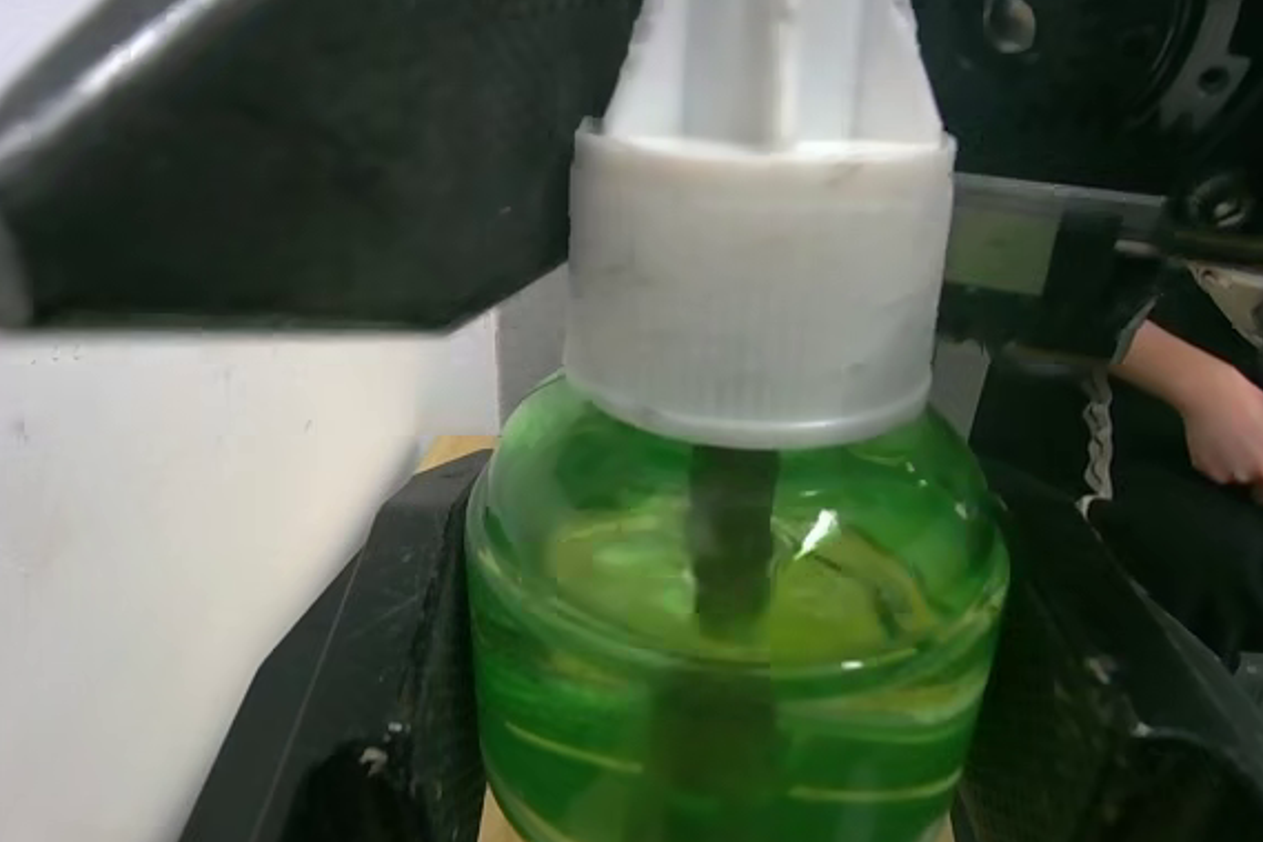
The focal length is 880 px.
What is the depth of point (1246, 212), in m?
0.081
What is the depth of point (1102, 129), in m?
0.086
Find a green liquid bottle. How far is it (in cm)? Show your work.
Location: (704, 667)
Edges: (475, 637), (981, 686)
Span in the image = √((981 - 475)² + (686 - 637)²) = 508 px
Real span ≈ 3.8 cm
Depth = focal length · real span / span in the image = 880 · 3.8 / 508 = 6.6 cm
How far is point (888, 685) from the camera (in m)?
0.062
